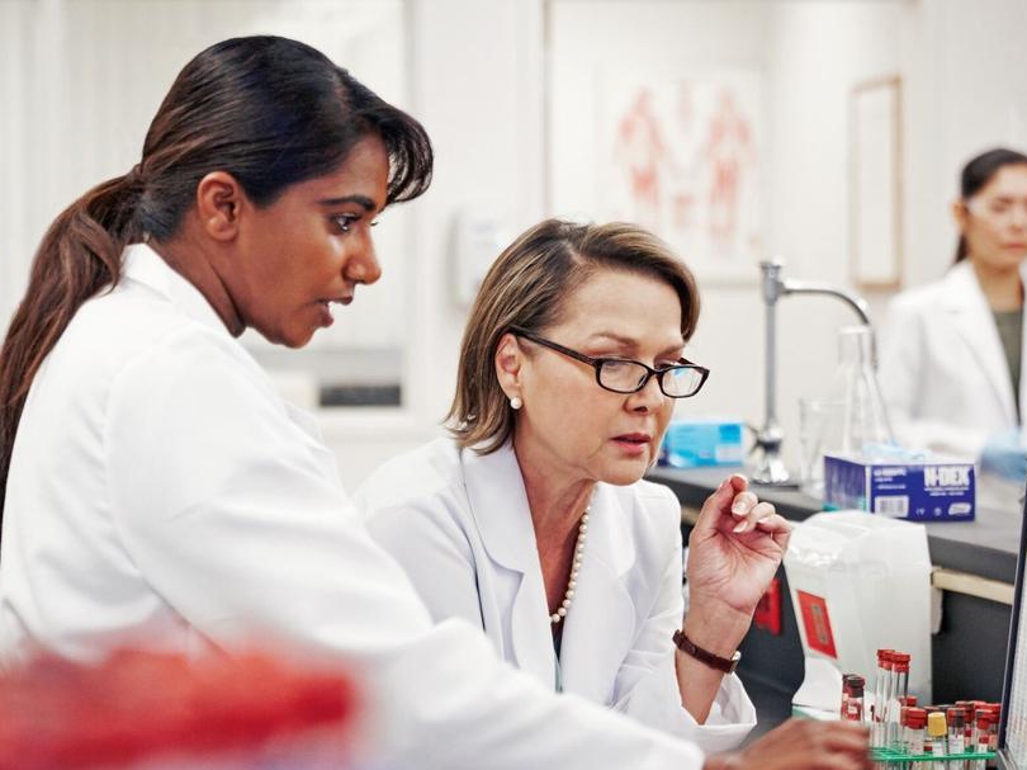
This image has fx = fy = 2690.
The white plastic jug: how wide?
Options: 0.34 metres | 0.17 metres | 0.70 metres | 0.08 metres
0.17 metres
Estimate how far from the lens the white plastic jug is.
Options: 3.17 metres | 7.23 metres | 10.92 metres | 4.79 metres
3.17 metres
